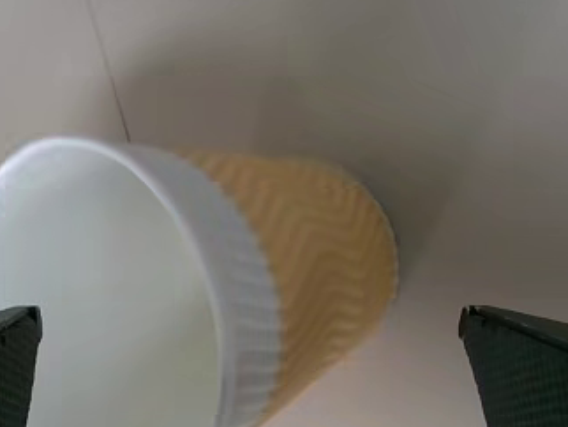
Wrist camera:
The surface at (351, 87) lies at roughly 20 cm from the camera.
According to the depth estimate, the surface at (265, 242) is 14 cm from the camera.
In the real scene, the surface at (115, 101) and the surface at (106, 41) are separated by 2 cm, point to point.
